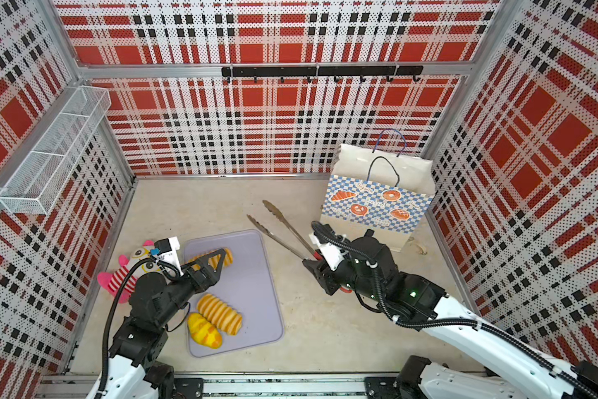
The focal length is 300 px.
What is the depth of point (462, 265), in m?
1.010
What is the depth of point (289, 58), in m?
0.909
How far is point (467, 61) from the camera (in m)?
0.906
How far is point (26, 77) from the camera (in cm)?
73.8
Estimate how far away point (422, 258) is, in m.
0.986
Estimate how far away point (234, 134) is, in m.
1.132
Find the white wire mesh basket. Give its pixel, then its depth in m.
(34, 188), 0.692 m
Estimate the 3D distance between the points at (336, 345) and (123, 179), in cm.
99.3
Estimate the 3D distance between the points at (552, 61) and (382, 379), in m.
0.849
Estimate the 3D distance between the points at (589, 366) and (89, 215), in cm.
118.8
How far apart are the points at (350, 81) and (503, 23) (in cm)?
40.1
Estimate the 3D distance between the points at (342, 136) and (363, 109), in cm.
13.2
